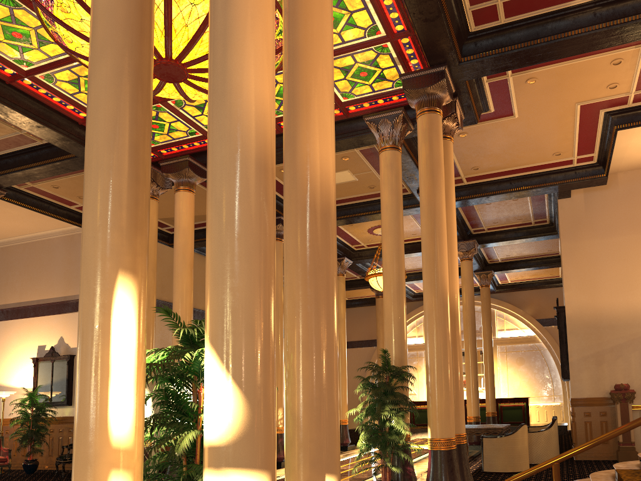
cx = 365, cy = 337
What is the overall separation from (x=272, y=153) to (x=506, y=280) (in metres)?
20.7

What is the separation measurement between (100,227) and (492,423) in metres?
17.3

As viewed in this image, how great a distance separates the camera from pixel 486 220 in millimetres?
14817

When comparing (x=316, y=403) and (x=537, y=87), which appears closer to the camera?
(x=316, y=403)

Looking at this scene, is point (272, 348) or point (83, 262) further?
point (83, 262)

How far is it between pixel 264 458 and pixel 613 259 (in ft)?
37.4

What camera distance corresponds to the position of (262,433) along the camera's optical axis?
2582 mm

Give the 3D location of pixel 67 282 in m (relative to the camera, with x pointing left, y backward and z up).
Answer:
(7.82, -14.33, 1.44)

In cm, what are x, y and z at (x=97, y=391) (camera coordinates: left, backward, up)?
(138, -283, -28)

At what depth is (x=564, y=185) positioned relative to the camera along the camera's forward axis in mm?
11699

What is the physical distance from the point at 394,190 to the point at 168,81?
11.4 ft

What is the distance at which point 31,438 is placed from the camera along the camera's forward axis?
13.2 m

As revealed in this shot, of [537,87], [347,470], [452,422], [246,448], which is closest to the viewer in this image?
[246,448]

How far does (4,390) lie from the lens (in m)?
14.7

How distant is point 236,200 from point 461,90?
6.40 meters

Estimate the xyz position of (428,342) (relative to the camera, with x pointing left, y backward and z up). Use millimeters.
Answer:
(-859, -7171, -71)

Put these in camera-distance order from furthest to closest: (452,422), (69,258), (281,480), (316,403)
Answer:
(69,258) → (281,480) → (452,422) → (316,403)

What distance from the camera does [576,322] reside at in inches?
479

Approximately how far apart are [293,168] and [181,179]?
23.6 ft

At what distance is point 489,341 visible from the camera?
19130mm

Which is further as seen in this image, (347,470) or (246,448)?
(347,470)

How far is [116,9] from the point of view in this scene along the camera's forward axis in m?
3.09

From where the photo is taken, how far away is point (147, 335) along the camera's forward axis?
32.4 ft
